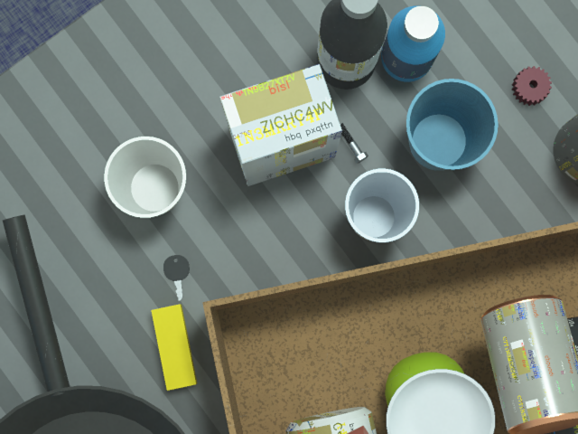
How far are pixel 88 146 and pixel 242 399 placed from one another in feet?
0.964

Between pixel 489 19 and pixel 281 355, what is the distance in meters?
0.397

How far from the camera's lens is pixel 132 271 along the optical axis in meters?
1.199

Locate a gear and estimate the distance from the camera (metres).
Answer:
(536, 80), 1.199 metres

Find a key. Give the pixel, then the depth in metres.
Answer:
[176,271], 1.196 metres

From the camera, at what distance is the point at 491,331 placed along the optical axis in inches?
41.81

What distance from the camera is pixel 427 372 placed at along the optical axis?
1.080 meters

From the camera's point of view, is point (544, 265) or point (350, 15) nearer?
point (350, 15)

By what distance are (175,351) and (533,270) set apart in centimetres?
36.0

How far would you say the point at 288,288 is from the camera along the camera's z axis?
3.535 feet

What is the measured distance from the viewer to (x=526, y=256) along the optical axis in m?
1.198

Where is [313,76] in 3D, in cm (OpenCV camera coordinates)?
(2.2, -12.2, 105.7)

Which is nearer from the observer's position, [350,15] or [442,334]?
[350,15]

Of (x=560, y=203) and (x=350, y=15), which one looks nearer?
(x=350, y=15)

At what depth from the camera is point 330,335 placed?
119.0 centimetres

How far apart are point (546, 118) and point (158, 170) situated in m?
0.392

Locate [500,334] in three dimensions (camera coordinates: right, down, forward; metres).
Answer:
(0.184, 0.102, 1.053)

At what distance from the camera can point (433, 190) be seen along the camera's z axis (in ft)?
3.960

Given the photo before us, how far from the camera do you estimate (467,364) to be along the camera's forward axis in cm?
118.7
